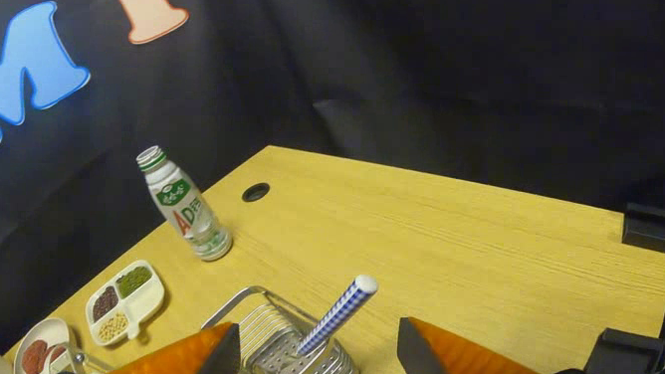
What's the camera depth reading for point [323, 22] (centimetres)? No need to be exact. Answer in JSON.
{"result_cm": 76}
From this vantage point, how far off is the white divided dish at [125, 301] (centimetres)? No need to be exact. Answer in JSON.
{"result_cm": 38}
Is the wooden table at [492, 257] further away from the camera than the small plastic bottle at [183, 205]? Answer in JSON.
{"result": false}
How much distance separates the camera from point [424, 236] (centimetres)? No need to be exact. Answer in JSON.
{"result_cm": 36}
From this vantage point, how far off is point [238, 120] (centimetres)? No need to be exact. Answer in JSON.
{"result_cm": 84}
